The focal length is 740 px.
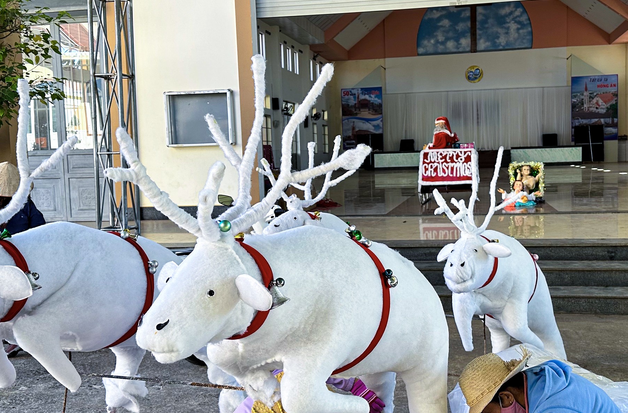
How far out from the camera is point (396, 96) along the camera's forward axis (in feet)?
78.0

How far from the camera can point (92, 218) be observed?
395 inches

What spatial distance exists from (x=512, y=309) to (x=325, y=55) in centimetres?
1950

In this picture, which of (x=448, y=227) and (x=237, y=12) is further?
(x=237, y=12)

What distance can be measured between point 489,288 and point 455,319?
0.43 meters

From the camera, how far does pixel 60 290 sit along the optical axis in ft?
6.62

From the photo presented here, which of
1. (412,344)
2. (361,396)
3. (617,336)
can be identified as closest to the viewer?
(412,344)

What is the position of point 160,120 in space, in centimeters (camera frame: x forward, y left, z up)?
(944, 190, 107)

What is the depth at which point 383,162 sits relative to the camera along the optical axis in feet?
70.2

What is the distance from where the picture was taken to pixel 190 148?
939cm

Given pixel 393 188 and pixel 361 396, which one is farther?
pixel 393 188

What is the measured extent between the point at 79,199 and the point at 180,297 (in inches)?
358

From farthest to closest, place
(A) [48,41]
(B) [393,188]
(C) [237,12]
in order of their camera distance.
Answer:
1. (B) [393,188]
2. (C) [237,12]
3. (A) [48,41]

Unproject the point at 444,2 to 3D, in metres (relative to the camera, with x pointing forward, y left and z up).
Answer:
(8.74, -1.54, 2.41)

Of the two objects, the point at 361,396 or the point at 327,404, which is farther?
the point at 361,396

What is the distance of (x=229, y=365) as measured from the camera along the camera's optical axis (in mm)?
1627

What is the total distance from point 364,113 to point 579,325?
19.3 metres

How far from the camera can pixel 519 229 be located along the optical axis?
6826 millimetres

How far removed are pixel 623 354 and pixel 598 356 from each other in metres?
0.16

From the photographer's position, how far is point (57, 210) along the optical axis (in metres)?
10.1

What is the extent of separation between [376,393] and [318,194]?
1.20 meters

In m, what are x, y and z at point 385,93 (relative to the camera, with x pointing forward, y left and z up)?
(23.81, -2.31, 3.61)

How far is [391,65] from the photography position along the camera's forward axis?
2361 cm
